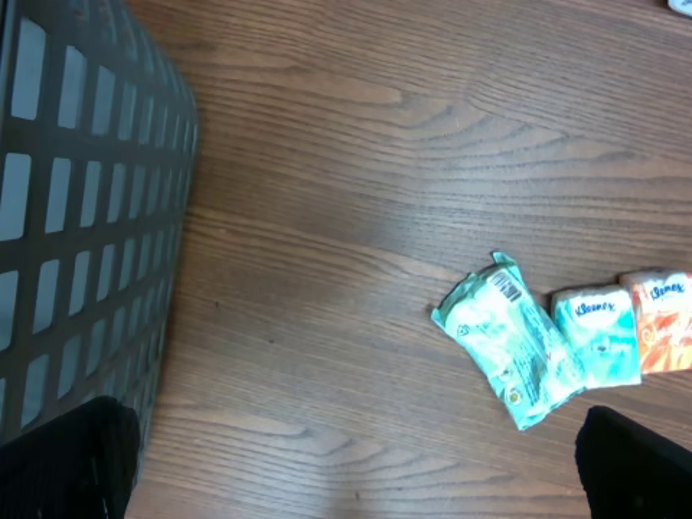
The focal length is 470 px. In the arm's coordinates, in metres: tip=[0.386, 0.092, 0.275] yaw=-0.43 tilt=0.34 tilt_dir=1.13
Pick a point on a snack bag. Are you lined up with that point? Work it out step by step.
Snack bag: pixel (663, 289)
Going straight down, the gripper lands at: (350, 261)
Error right in the picture: about 0.237 m
Error up in the picture: about -0.015 m
Picture right, in the arm's axes = (cos(yaw), sin(yaw)) = (cos(-0.43), sin(-0.43)) = (0.909, -0.417)
Picture up, in the arm's axes = (-sin(yaw), cos(yaw)) = (0.417, 0.909)
Move = error right * picture right + error up * picture up = 0.237 * (0.909, -0.417) + (-0.015) * (0.417, 0.909) = (0.209, -0.112) m
Target = tip + move = (0.386, 0.092) + (0.209, -0.112) = (0.595, -0.020) m
Distance to move = sqrt(0.209^2 + (-0.112)^2) = 0.237 m
Lined up (within 0.02 m)? 0.237 >= 0.02, so no
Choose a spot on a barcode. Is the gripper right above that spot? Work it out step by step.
Barcode: pixel (500, 280)
Going straight down, the gripper lands at: (350, 261)
Error right in the picture: about 0.115 m
Error up in the picture: about -0.010 m
Picture right, in the arm's axes = (cos(yaw), sin(yaw)) = (cos(-0.43), sin(-0.43)) = (0.909, -0.417)
Picture up, in the arm's axes = (-sin(yaw), cos(yaw)) = (0.417, 0.909)
Move = error right * picture right + error up * picture up = 0.115 * (0.909, -0.417) + (-0.010) * (0.417, 0.909) = (0.100, -0.057) m
Target = tip + move = (0.386, 0.092) + (0.100, -0.057) = (0.486, 0.035) m
Distance to move = sqrt(0.100^2 + (-0.057)^2) = 0.115 m
Lined up (within 0.02 m)? 0.115 >= 0.02, so no
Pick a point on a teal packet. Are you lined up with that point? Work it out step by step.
Teal packet: pixel (490, 316)
Going straight down, the gripper lands at: (350, 261)
Error right in the picture: about 0.108 m
Error up in the picture: about -0.039 m
Picture right, in the arm's axes = (cos(yaw), sin(yaw)) = (cos(-0.43), sin(-0.43)) = (0.909, -0.417)
Picture up, in the arm's axes = (-sin(yaw), cos(yaw)) = (0.417, 0.909)
Move = error right * picture right + error up * picture up = 0.108 * (0.909, -0.417) + (-0.039) * (0.417, 0.909) = (0.082, -0.080) m
Target = tip + move = (0.386, 0.092) + (0.082, -0.080) = (0.468, 0.012) m
Distance to move = sqrt(0.082^2 + (-0.080)^2) = 0.115 m
Lined up (within 0.02 m)? 0.115 >= 0.02, so no
